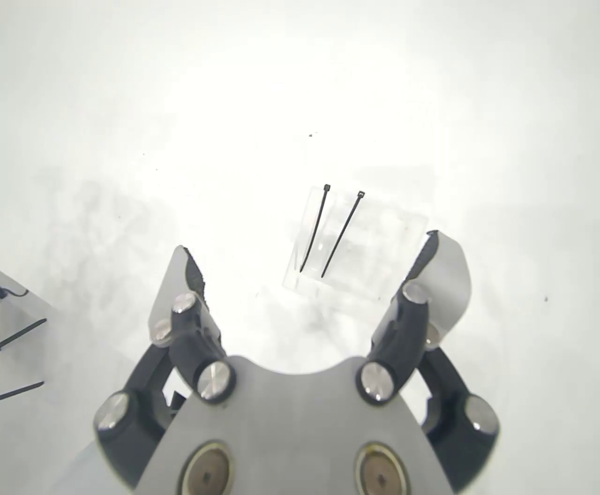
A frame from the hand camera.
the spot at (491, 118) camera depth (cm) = 16.5
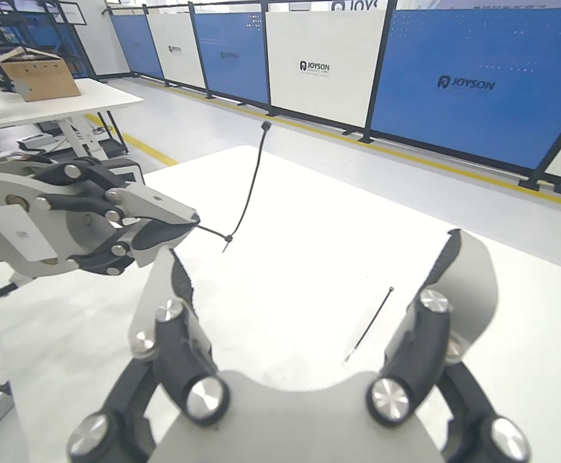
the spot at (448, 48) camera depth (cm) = 168.8
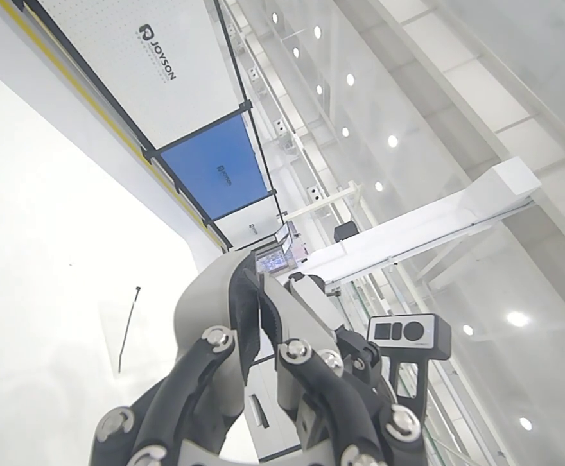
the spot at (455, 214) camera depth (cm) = 297.4
